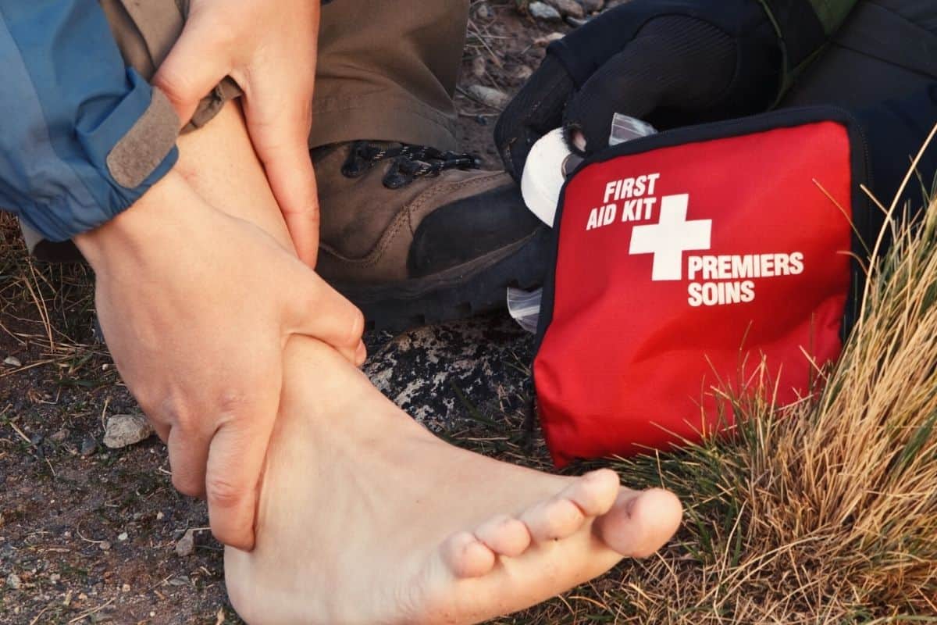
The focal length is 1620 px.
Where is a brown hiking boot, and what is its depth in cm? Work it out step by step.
Pixel: (422, 233)
Endpoints: (319, 201), (543, 269)
Apparent size = √((543 - 319)² + (269 - 201)²) = 234 px
Real size ≈ 14.0 cm
Distance from the camera = focal length · real size / apparent size = 1620 · 14.0 / 234 = 96.9 cm
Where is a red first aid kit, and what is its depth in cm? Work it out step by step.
Pixel: (699, 280)
Endpoints: (544, 431), (853, 125)
Apparent size = √((853 - 544)² + (431 - 125)²) = 435 px
Real size ≈ 22.0 cm
Distance from the camera = focal length · real size / apparent size = 1620 · 22.0 / 435 = 81.9 cm
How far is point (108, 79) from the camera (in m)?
0.76
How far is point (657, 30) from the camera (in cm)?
94.1
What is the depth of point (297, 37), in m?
0.85
